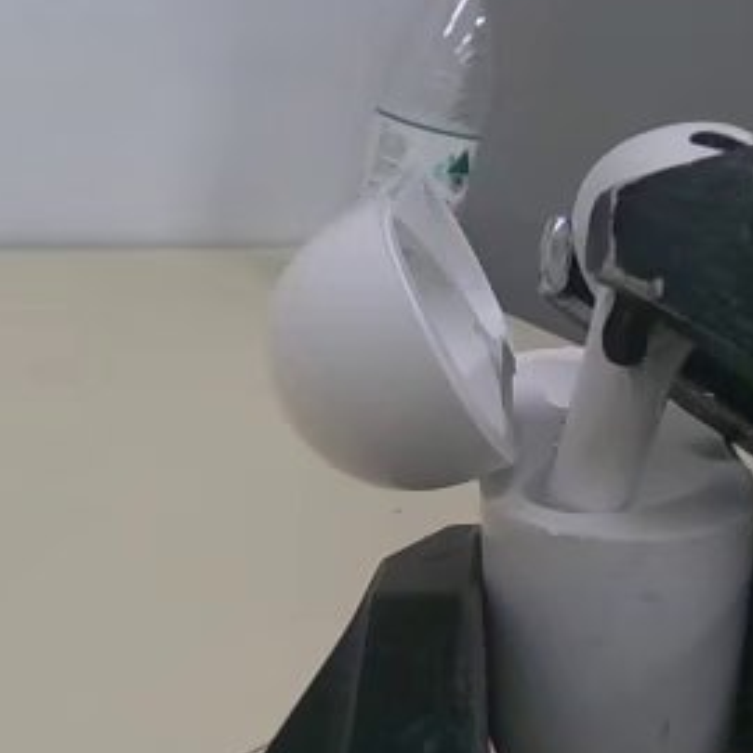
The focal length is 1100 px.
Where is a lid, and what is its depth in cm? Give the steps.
Pixel: (352, 344)
Endpoints: (326, 226), (455, 483)
Apparent span = sqrt((455 - 326)^2 + (483 - 226)^2) = 288 px
Actual span: about 2.0 cm
Depth = focal length * actual span / apparent span = 1100 * 2.0 / 288 = 7.6 cm
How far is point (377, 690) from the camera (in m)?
0.070
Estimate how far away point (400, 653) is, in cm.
7.3
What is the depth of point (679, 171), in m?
0.065
